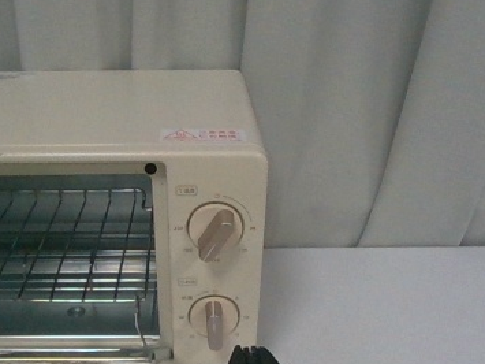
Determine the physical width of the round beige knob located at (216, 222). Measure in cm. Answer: approx. 3 cm
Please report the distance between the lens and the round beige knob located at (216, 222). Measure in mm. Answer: approx. 345 mm
